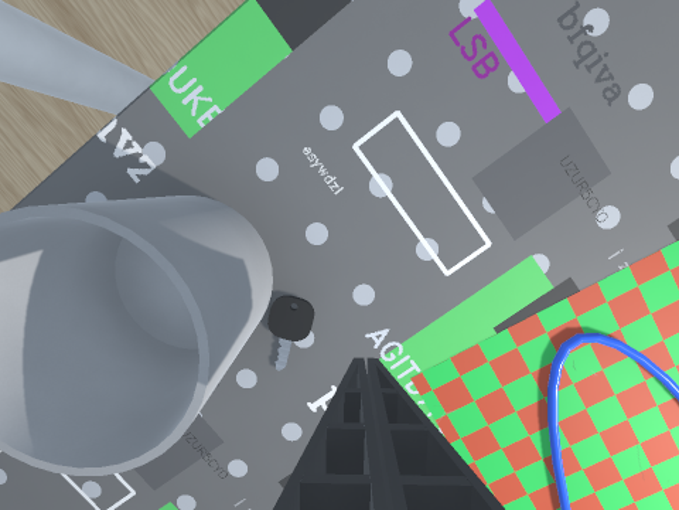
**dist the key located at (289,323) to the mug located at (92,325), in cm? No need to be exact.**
The distance of the key located at (289,323) from the mug located at (92,325) is about 9 cm.

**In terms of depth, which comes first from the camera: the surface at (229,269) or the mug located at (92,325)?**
When the surface at (229,269) and the mug located at (92,325) are compared by distance to the camera, the closer is the surface at (229,269).

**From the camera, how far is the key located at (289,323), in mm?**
The range from the camera to the key located at (289,323) is 203 mm.

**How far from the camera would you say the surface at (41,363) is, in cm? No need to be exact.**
The surface at (41,363) appears at a camera distance of 15 cm.

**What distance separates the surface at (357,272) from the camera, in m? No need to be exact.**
The surface at (357,272) has a depth from the camera of 0.20 m.

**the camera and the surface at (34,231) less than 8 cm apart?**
no

